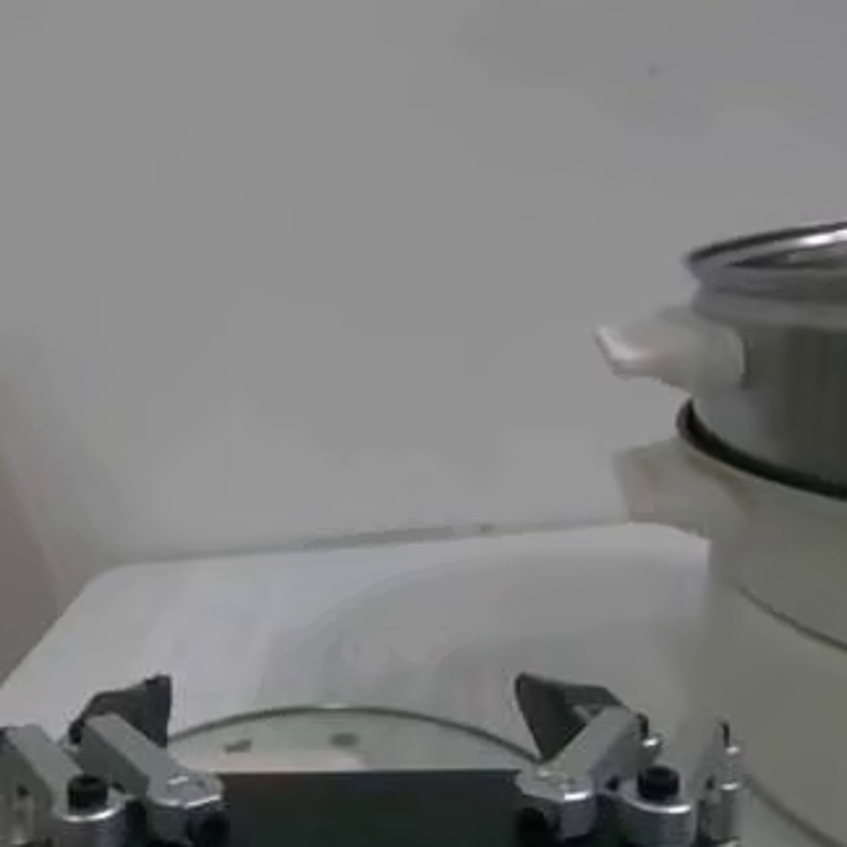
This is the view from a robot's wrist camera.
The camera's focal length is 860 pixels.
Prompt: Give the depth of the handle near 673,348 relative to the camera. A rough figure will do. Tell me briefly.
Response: The range from the camera to the handle near 673,348 is 13 inches.

